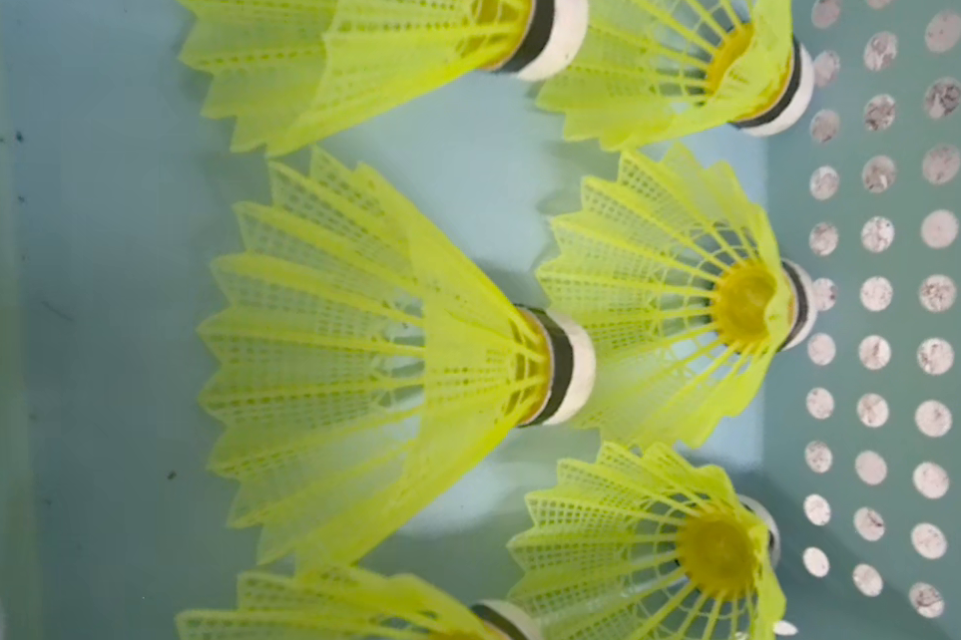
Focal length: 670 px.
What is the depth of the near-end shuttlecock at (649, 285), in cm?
16.4
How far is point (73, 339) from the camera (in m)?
0.120
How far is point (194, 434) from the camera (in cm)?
13.1
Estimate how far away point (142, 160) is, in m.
0.123
